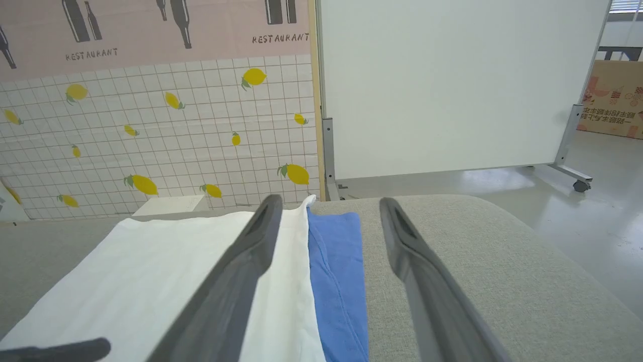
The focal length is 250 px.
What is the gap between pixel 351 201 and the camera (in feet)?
1.522

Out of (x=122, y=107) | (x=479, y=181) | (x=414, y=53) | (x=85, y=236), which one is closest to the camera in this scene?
(x=85, y=236)

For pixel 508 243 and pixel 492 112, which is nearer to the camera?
pixel 508 243

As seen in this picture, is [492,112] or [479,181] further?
[479,181]

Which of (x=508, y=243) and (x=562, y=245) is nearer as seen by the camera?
(x=508, y=243)

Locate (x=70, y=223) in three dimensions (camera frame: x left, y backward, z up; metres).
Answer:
(0.473, -0.444, -0.082)

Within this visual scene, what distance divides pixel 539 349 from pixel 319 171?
786mm

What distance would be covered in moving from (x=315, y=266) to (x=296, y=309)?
0.045 m

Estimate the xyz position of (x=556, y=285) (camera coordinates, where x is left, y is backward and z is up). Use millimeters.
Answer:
(-267, -268, -120)

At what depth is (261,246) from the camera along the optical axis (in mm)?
78

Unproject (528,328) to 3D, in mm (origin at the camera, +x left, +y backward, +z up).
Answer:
(-195, -222, -139)

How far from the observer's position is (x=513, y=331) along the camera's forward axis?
220 mm

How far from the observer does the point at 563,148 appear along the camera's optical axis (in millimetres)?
1116

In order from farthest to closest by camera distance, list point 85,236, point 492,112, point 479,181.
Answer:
point 479,181, point 492,112, point 85,236

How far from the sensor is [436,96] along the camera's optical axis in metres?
1.008

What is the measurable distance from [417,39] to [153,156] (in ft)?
3.527

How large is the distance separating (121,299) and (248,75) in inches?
27.70

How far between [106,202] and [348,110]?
1.058m

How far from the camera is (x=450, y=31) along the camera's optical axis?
2.978 ft

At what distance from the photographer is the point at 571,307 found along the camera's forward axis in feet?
0.785

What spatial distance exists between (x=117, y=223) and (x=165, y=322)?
29.7 centimetres

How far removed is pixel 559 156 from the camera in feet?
3.724

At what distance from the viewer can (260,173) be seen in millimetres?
942
